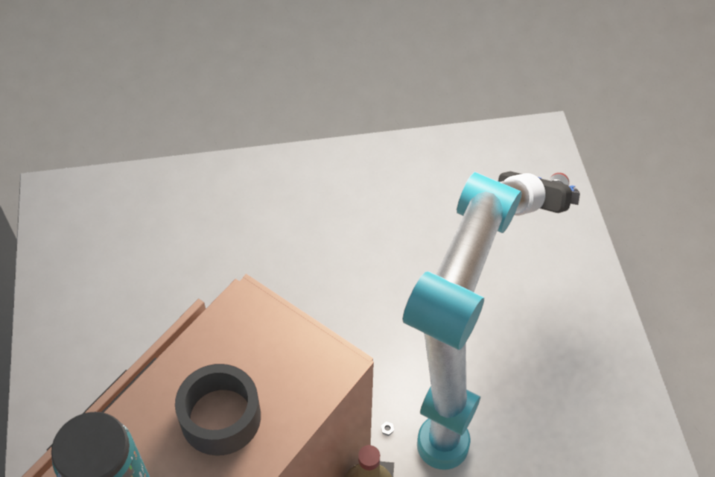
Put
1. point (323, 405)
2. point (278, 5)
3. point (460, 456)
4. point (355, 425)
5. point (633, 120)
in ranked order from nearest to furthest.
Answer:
point (323, 405)
point (355, 425)
point (460, 456)
point (633, 120)
point (278, 5)

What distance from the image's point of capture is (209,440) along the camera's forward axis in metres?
1.16

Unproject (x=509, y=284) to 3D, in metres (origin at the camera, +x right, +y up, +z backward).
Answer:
(0.287, -0.086, -1.860)

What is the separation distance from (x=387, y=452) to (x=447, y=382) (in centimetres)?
37.6

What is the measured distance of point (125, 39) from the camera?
3.49 metres

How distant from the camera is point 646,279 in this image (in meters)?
2.91

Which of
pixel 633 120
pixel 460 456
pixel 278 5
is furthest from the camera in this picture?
pixel 278 5

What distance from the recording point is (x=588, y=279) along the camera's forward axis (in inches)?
73.51

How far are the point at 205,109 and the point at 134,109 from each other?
0.24 meters

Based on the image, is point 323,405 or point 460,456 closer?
point 323,405

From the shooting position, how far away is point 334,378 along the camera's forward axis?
4.137 ft

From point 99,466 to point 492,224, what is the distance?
0.60 metres

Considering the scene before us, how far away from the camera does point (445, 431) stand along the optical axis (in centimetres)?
156.4

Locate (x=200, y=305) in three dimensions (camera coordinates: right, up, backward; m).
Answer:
(-0.239, -0.103, -1.500)

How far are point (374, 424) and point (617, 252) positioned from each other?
4.947 ft

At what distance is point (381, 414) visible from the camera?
170.6 centimetres

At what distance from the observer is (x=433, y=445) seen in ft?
5.34

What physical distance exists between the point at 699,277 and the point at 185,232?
5.514ft

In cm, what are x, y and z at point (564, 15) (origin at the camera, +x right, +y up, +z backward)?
(75.1, 80.8, -356.9)

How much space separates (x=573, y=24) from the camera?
3.54 m

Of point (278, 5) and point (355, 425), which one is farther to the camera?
point (278, 5)

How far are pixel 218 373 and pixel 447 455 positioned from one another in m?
0.56

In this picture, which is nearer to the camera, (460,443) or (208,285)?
(460,443)
